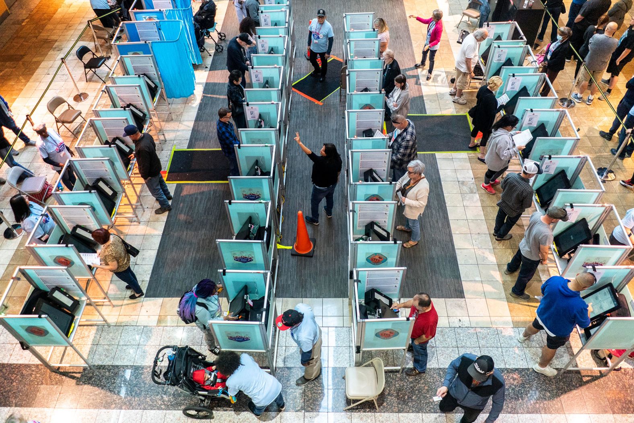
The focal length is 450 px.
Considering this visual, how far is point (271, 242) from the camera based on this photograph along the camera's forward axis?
6.27 meters

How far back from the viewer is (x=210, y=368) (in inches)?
199

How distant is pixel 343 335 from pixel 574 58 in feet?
29.7

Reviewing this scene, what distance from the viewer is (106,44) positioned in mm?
10773

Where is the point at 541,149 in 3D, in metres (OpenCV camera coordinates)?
(3.35, -0.92, 6.72)

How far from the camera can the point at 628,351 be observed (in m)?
5.13

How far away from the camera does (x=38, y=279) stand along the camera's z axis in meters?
5.46

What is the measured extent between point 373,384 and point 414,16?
28.8 ft

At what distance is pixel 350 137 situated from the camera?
724 cm

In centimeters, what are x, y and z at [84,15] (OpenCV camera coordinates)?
(-654, -549, 1265)

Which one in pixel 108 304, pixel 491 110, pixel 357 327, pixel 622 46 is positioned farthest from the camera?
pixel 622 46

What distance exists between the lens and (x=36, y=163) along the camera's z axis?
8.55 m

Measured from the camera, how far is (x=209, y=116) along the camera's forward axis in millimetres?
9320

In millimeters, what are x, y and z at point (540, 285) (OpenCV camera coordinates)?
(3163, 1040, 6359)

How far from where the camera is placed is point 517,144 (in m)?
6.88

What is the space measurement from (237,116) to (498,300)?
5.20 metres

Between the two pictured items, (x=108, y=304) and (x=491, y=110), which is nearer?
(x=108, y=304)

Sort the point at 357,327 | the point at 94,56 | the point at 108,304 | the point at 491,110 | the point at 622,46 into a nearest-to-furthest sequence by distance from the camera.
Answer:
the point at 357,327 → the point at 108,304 → the point at 491,110 → the point at 622,46 → the point at 94,56

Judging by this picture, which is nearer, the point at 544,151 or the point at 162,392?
the point at 162,392

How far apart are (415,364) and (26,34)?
12931 mm

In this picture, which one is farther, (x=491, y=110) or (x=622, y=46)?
(x=622, y=46)

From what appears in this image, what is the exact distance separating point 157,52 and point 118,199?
338cm

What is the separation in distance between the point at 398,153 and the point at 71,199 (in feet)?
15.6
